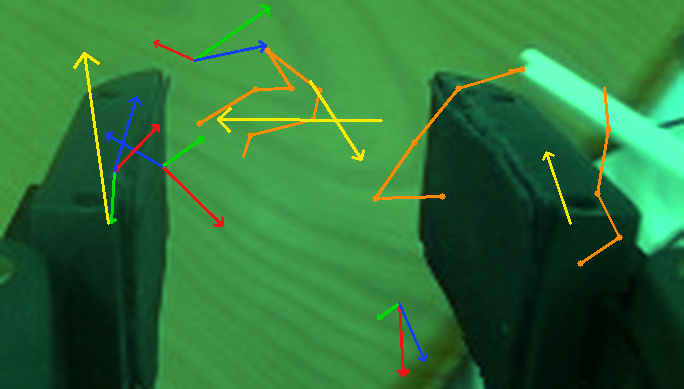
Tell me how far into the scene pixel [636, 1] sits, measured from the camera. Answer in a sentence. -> It's 0.272 metres away.
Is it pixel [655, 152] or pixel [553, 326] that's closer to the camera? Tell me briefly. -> Pixel [553, 326], it seems.
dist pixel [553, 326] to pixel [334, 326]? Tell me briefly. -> Roughly 0.127 metres.
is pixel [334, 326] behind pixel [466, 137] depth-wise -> yes
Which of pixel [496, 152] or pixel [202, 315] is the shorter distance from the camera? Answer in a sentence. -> That's pixel [496, 152].
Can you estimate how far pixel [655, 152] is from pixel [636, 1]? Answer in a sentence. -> I'd say 0.088 metres.
